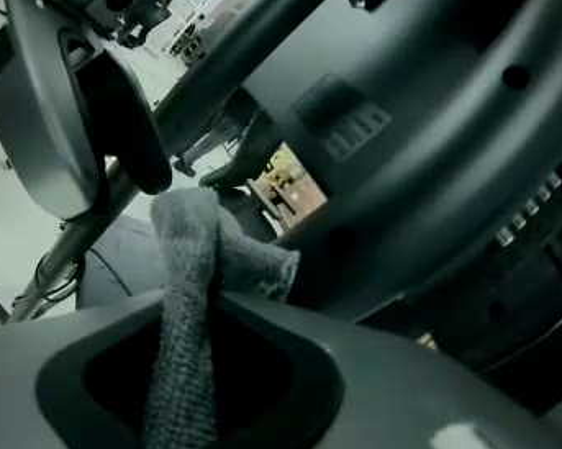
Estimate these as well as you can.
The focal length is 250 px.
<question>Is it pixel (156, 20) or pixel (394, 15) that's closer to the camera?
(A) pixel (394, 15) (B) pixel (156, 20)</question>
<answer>(A)</answer>
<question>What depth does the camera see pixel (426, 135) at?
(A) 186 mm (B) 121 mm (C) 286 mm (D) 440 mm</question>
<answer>(A)</answer>
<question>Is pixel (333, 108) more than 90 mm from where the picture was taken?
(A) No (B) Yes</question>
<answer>(B)</answer>
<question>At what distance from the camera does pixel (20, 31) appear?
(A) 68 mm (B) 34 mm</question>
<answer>(B)</answer>
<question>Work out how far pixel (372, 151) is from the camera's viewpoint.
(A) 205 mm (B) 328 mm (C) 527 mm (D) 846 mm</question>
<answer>(A)</answer>
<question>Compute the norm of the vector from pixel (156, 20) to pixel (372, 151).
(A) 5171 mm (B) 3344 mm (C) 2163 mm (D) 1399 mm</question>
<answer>(B)</answer>
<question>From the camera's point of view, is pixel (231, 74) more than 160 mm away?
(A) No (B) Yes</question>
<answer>(B)</answer>
